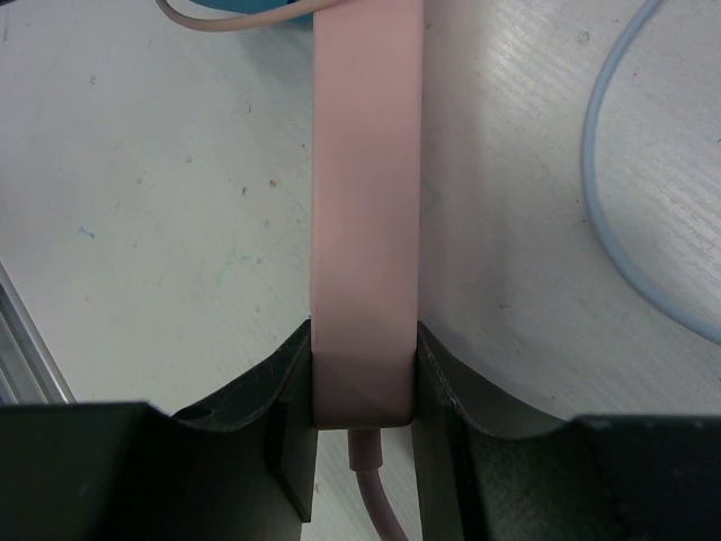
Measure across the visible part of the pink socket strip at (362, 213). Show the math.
Real size ≈ 2.6 cm
Endpoints: (313, 213), (418, 215)
Apparent size = sqrt((418 - 313)^2 + (215 - 213)^2) = 105 px
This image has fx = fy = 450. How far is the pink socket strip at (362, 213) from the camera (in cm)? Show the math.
Depth = focal length * real size / apparent size = 450 * 2.6 / 105 = 11.1 cm
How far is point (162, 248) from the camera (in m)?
0.211
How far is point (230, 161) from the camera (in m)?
0.187
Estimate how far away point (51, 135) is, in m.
0.251
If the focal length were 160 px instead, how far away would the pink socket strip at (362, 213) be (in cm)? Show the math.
Depth = focal length * real size / apparent size = 160 * 2.6 / 105 = 4.0 cm
